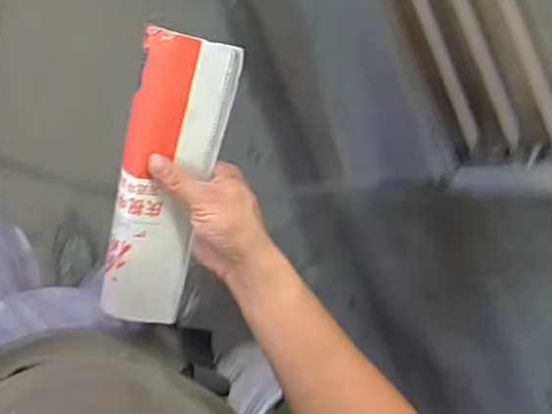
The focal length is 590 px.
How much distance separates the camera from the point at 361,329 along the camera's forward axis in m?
1.631

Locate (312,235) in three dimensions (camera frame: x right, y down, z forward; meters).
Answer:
(0.079, 0.069, 1.551)

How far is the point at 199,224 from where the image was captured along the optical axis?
0.497m

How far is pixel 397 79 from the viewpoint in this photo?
96.9 centimetres

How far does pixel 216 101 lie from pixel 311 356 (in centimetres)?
22.2

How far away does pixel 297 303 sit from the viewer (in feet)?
1.647

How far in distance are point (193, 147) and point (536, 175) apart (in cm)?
51.2

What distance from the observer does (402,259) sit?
1.420 metres

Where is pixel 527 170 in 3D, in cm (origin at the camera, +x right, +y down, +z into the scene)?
(31.3, -5.1, 83.7)

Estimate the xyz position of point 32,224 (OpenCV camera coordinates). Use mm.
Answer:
(-575, 40, 1305)

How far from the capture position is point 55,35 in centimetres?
131.1

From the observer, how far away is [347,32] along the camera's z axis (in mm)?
1039

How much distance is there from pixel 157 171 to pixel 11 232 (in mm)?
441

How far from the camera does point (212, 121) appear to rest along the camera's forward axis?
19.50 inches

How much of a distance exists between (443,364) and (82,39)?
43.86 inches

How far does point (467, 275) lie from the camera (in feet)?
4.058

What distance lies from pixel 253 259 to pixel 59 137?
3.285ft
